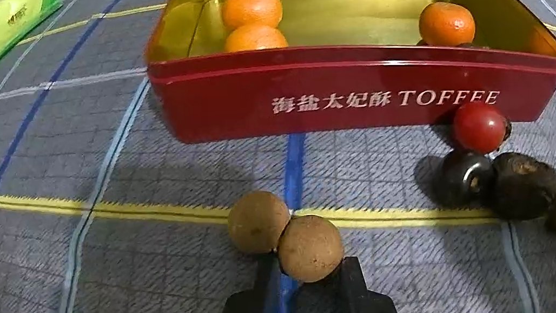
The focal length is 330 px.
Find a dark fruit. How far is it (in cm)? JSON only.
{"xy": [527, 185], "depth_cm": 12.5}
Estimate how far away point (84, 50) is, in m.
0.235
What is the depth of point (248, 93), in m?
0.146
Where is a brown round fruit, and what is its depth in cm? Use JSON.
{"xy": [310, 246], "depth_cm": 11.6}
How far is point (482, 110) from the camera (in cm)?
15.0
